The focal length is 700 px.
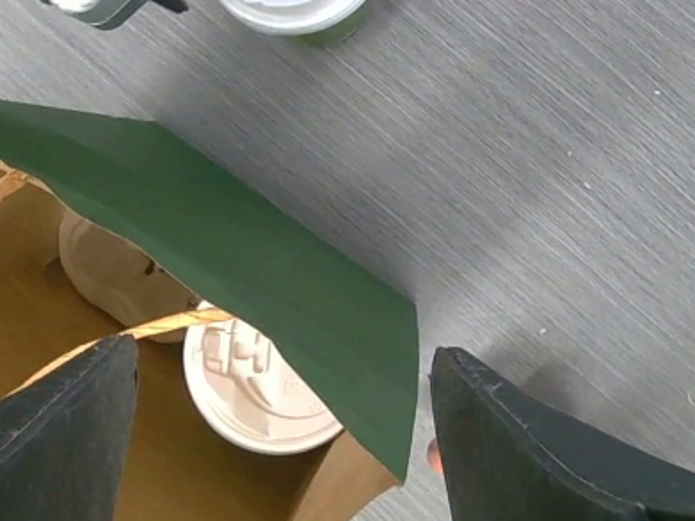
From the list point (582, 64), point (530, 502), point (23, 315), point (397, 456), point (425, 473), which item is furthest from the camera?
point (425, 473)

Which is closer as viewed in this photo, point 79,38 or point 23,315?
point 23,315

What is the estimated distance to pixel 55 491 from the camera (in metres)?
0.096

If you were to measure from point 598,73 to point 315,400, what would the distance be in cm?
25.5

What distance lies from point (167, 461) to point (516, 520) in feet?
0.899

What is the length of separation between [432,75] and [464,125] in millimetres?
36

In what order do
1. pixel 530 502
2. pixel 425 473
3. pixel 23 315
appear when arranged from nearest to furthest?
pixel 530 502 → pixel 23 315 → pixel 425 473

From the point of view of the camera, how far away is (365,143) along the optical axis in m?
0.434

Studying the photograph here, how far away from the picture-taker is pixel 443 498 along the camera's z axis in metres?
0.454

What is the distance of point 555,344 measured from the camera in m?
0.437

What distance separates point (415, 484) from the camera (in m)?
0.456

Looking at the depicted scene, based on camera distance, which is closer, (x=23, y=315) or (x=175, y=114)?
(x=23, y=315)

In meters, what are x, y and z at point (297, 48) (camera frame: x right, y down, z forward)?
(-0.031, -0.130, 0.431)

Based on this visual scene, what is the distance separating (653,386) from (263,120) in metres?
0.289

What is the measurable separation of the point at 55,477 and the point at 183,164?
29.5 centimetres

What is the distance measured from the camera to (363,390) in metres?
0.217

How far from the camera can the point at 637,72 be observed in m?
0.414

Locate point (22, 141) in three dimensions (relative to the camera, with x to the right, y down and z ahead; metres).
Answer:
(-0.110, -0.040, 0.229)

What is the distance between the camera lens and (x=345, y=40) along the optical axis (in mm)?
424

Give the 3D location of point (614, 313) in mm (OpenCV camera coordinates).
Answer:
(160, 32, 431)

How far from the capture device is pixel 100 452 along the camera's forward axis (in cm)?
11.8

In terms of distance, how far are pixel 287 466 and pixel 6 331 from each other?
0.170 metres

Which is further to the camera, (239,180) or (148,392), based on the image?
(239,180)
